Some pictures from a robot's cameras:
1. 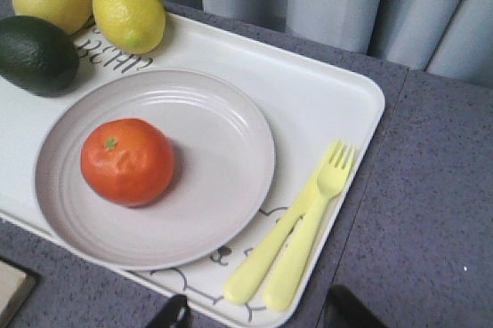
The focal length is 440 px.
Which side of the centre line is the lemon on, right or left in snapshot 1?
left
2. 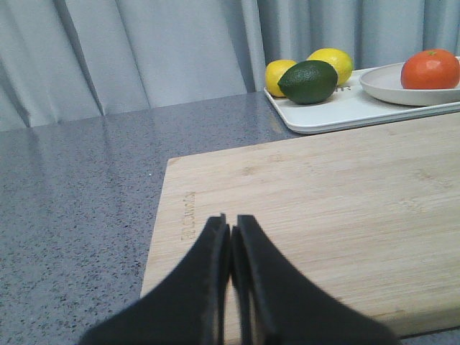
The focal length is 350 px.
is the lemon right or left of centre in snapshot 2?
right
